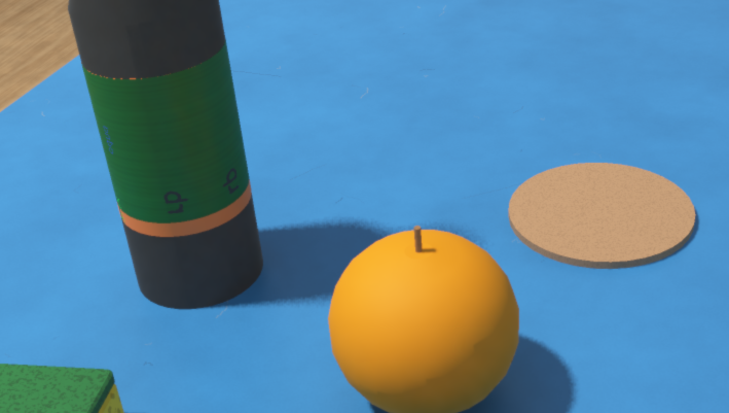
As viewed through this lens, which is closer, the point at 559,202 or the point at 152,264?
the point at 152,264

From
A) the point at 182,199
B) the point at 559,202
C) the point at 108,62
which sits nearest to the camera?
the point at 108,62

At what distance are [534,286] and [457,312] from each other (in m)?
0.110

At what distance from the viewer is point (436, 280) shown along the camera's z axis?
0.351 metres

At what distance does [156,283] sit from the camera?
0.452 metres

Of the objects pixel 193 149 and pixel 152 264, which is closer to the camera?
pixel 193 149

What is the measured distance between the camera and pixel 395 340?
34.6cm

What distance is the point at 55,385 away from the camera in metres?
0.380

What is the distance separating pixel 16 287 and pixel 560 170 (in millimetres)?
279

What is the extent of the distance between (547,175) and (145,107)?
0.219 metres

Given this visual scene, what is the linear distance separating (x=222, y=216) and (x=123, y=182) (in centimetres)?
4.4

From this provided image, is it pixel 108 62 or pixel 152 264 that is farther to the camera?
pixel 152 264

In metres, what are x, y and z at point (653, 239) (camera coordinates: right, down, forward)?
(0.134, 0.015, 0.463)

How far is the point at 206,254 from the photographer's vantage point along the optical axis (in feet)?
1.448

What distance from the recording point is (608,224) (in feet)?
1.564

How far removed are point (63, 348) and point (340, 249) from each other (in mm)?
135

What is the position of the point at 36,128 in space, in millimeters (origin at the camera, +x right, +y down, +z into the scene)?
(-205, -49, 625)

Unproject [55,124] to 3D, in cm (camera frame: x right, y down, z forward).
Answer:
(-19.4, -5.2, 62.8)

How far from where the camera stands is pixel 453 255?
0.360 metres

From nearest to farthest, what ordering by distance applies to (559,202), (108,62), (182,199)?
(108,62)
(182,199)
(559,202)

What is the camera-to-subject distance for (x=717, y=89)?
1.945 ft

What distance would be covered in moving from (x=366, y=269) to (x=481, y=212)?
15.2 cm

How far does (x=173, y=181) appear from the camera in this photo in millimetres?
419
